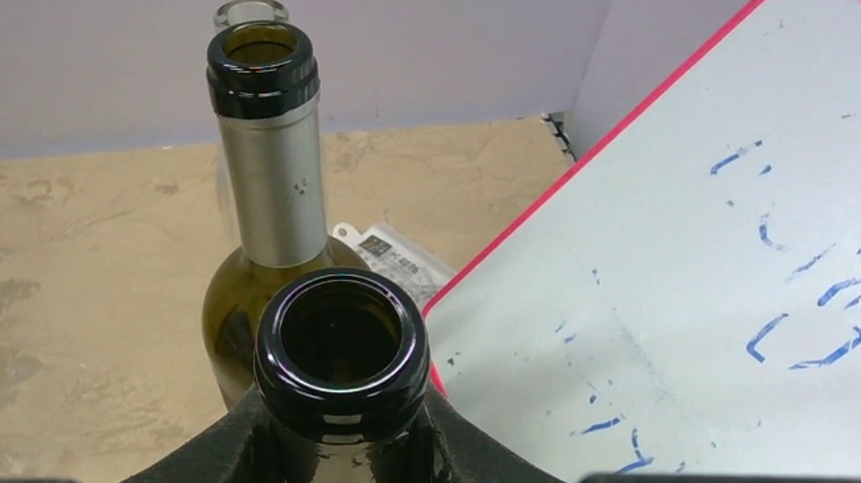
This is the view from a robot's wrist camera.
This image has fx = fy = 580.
Question: Would moving the gripper 80 millimeters in its pointing direction leave it still before the wine bottle at (x=262, y=74)? Yes or no?
Answer: no

Question: is the wine bottle at (x=262, y=74) more right than the gripper fingers
Yes or no?
Answer: no

